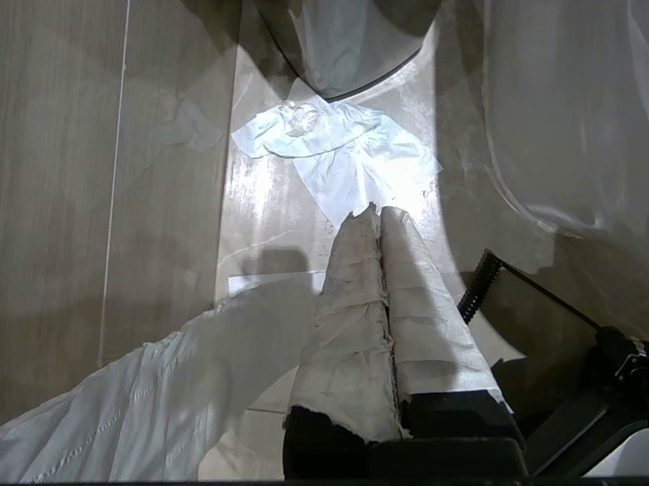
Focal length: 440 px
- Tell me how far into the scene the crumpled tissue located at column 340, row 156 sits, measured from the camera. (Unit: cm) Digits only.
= 57
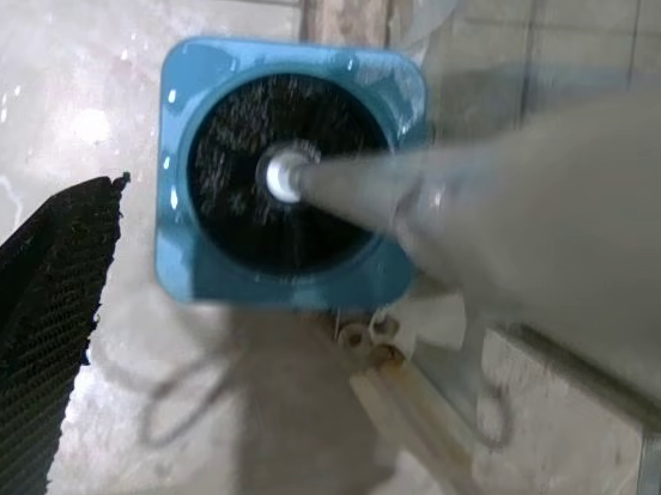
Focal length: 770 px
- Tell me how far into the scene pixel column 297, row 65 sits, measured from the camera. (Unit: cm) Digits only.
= 30
